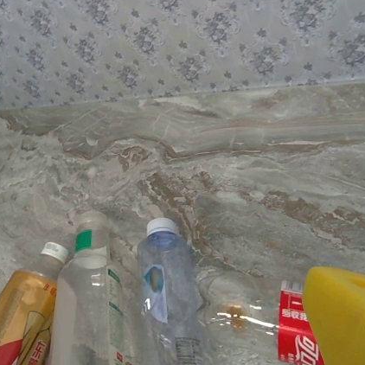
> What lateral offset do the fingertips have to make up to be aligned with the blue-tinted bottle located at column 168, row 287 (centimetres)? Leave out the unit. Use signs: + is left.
-3.4
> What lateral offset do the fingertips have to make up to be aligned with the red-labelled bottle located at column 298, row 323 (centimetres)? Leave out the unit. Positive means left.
-11.9
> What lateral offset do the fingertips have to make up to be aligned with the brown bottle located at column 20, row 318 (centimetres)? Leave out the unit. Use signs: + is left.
11.2
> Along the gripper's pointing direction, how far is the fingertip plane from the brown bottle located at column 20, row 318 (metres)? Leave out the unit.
0.161
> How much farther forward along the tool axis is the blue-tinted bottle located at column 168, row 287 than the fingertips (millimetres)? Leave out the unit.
184
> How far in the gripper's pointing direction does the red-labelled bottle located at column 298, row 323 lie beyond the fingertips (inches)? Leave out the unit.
3.9
